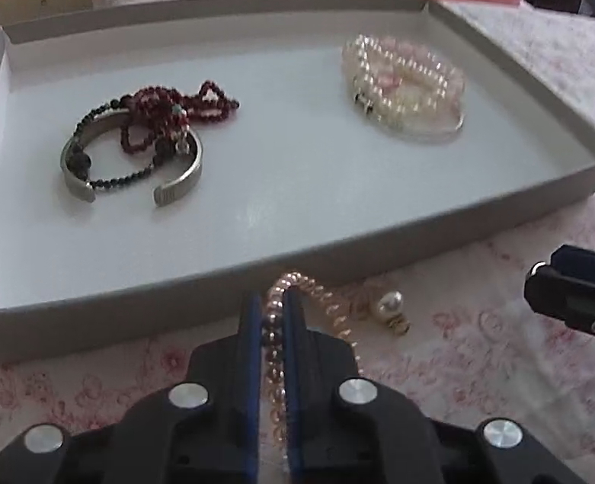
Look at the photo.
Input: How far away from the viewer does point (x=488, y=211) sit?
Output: 7.4 in, roughly.
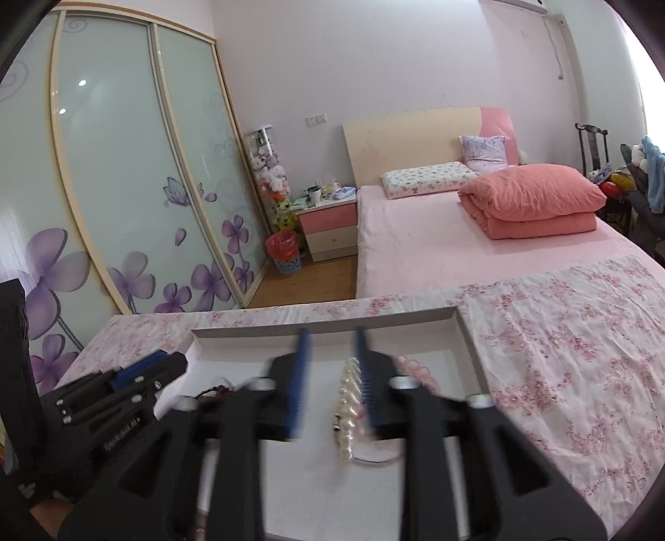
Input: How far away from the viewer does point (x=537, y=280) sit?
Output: 10.3 in, roughly.
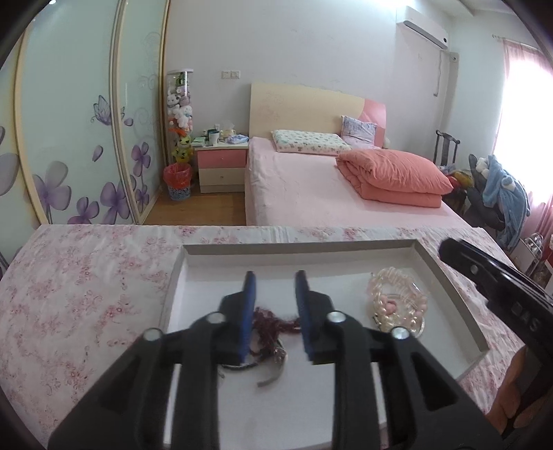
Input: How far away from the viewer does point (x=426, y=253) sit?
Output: 9.8 in, roughly.
